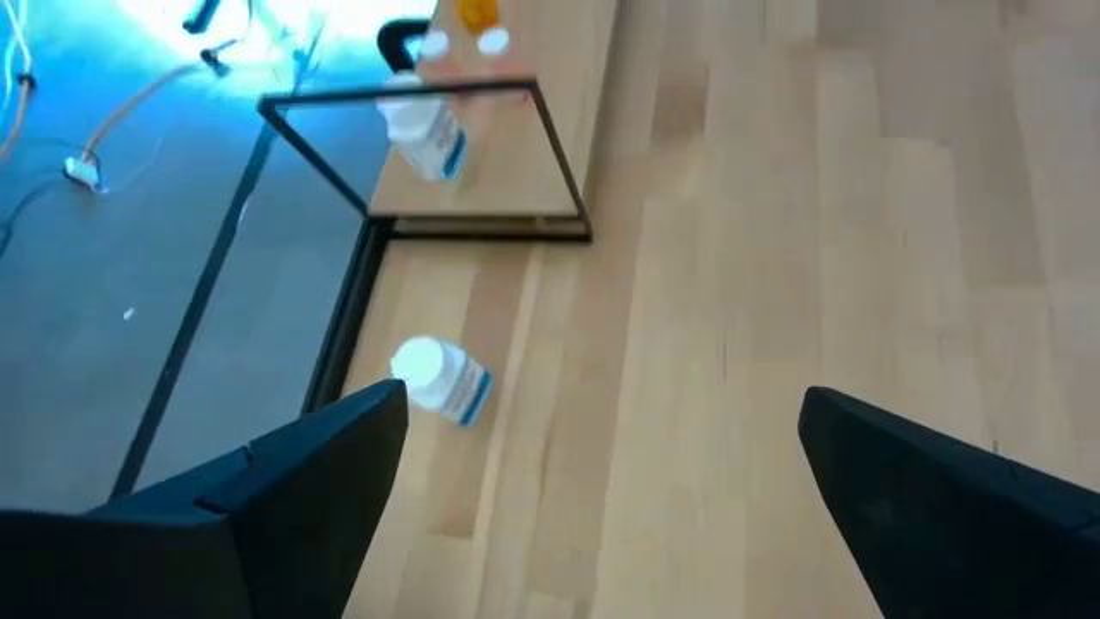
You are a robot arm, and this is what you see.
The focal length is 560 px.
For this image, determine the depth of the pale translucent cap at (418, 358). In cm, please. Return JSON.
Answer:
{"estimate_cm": 37.9}
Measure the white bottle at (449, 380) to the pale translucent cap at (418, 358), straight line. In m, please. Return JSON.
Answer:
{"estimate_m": 0.027}
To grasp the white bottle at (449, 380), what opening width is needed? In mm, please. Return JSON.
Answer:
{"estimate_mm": 49}
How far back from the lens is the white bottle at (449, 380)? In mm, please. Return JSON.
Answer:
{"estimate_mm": 387}
